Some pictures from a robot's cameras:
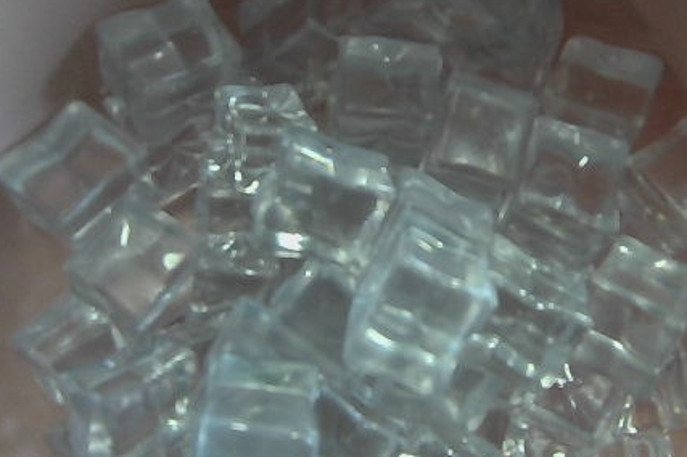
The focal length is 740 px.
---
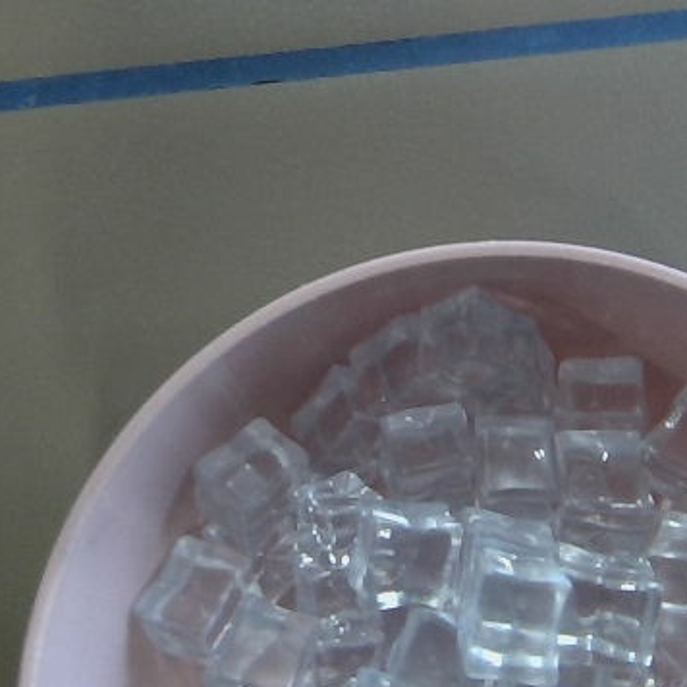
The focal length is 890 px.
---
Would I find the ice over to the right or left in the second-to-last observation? left
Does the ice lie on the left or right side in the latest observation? left
